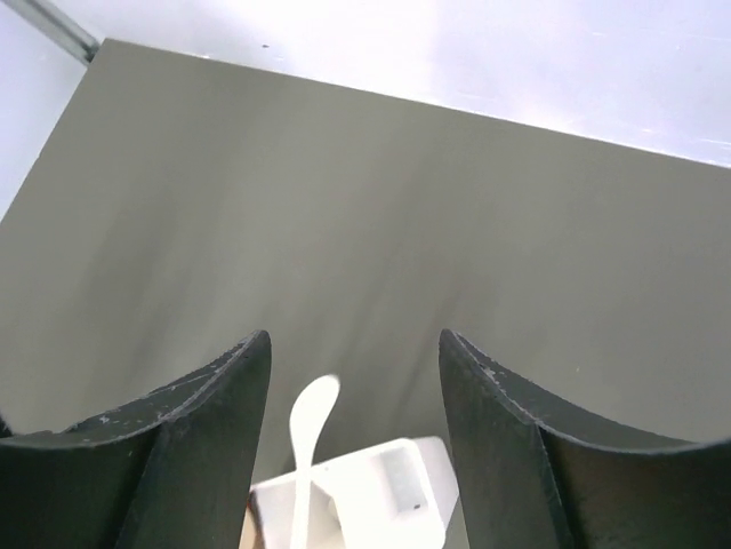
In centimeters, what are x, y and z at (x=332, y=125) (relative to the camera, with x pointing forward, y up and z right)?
(41.2, 14.1, -3.0)

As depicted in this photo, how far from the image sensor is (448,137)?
1.219 ft

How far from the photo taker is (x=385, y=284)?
0.355 meters

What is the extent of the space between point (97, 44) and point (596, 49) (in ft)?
2.035

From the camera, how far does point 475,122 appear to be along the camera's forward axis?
0.368 m

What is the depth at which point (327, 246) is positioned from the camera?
0.381 m

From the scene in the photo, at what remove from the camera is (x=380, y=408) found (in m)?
0.331

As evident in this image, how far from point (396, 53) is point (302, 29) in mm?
87

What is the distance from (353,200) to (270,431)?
0.201 metres

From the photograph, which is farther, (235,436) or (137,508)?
(235,436)

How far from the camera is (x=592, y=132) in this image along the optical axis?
0.329m

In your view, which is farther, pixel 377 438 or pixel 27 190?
pixel 27 190

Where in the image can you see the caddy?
(394,486)

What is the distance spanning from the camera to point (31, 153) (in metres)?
0.592

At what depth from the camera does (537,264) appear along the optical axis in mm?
322

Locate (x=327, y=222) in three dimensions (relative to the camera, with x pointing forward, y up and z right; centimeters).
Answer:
(38.7, 4.8, -3.3)

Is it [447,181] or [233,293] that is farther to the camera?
[233,293]

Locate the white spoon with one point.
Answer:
(311, 424)

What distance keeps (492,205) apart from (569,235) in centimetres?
6.0
